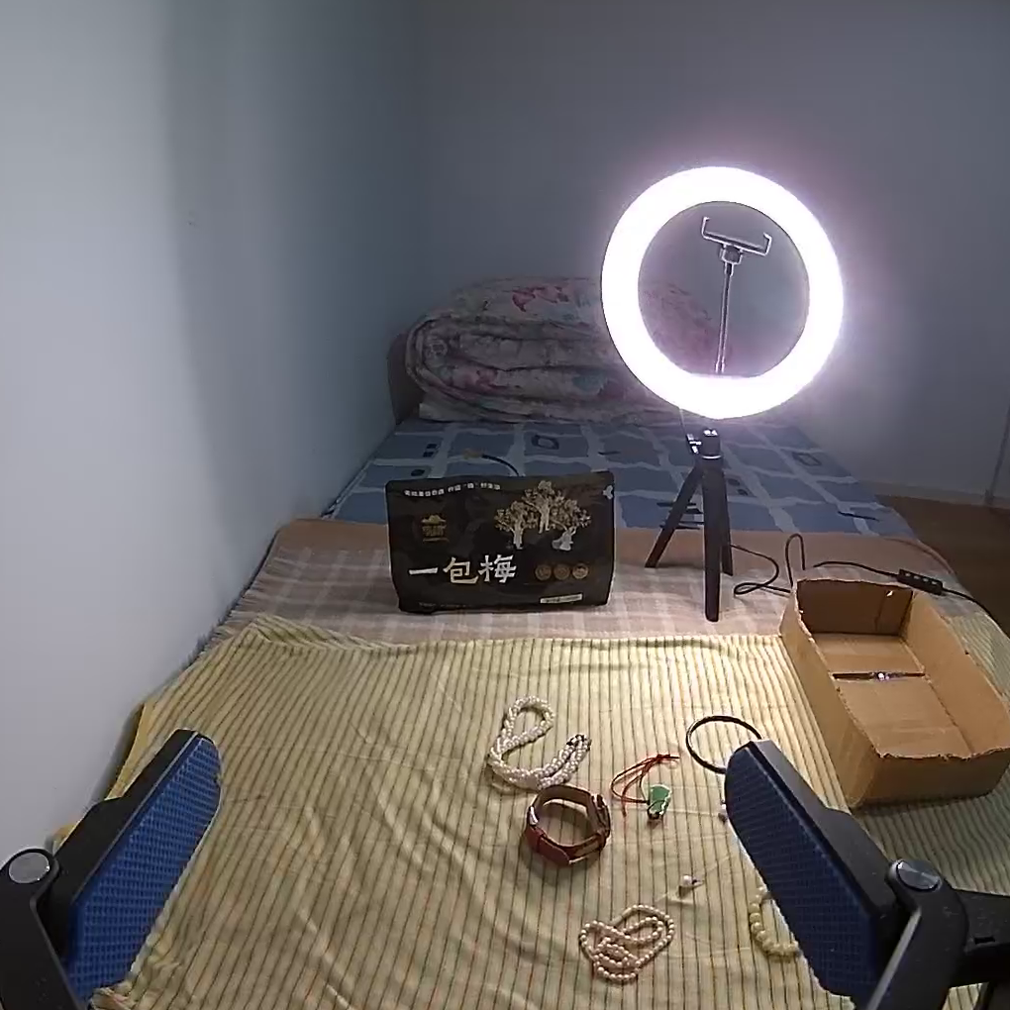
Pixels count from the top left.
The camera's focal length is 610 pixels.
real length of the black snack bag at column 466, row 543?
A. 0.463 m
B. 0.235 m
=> B
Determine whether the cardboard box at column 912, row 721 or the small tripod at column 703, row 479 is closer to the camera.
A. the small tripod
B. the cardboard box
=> B
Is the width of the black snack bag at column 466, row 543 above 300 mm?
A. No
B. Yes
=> A
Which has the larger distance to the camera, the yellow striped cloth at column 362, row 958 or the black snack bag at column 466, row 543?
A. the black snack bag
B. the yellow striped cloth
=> A
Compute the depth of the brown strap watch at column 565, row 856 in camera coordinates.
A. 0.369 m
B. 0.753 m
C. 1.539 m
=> A
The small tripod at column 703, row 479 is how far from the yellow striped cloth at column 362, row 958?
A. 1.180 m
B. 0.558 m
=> B
